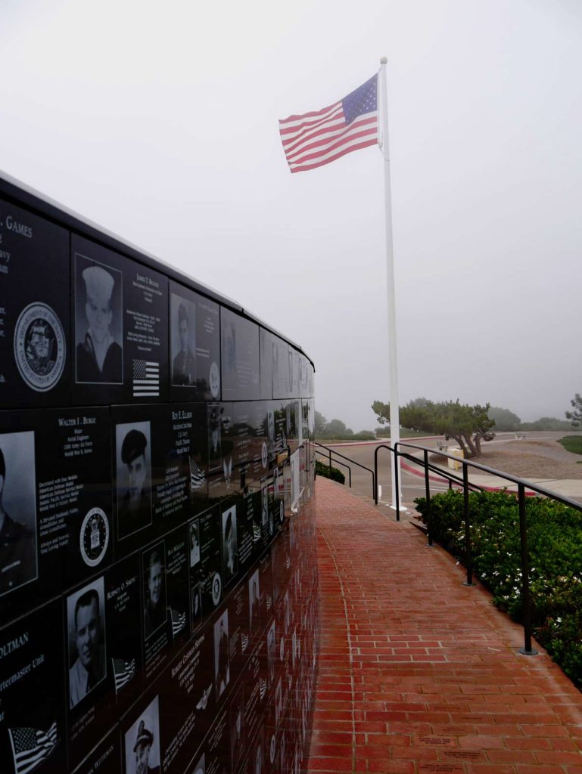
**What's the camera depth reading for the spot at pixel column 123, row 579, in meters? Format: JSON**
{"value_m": 1.48}

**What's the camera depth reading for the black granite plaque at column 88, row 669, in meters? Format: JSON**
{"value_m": 1.39}

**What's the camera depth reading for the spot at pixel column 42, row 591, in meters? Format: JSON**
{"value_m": 1.31}

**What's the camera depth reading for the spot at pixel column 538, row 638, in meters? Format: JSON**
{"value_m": 4.03}

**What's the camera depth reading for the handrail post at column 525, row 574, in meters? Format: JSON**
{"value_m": 3.77}

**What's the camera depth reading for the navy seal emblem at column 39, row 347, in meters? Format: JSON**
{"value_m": 1.32}

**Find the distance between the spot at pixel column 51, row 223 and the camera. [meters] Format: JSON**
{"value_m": 1.35}

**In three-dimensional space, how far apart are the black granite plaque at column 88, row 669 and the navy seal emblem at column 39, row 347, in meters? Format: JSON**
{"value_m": 0.61}

